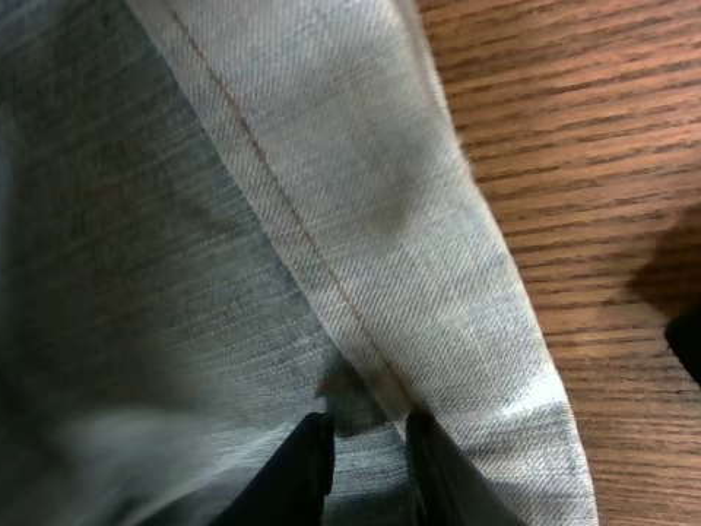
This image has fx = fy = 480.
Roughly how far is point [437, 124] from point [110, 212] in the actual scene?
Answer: 7.2 cm
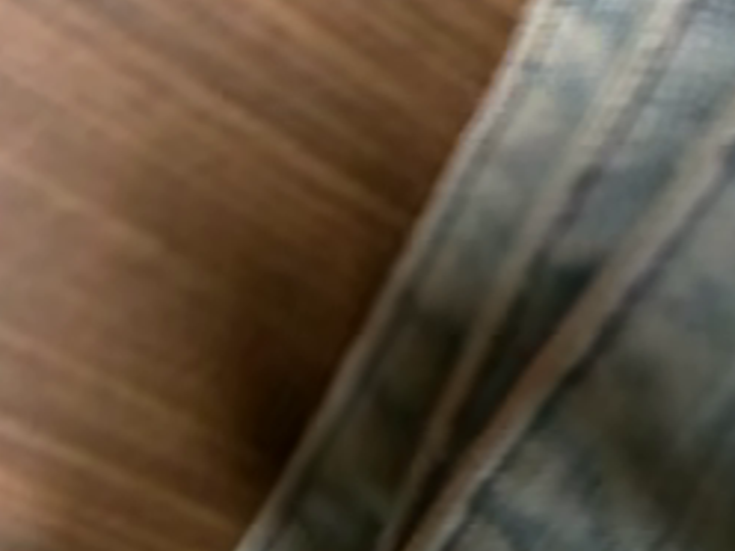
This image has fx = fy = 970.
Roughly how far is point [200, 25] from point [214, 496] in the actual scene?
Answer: 5.3 cm
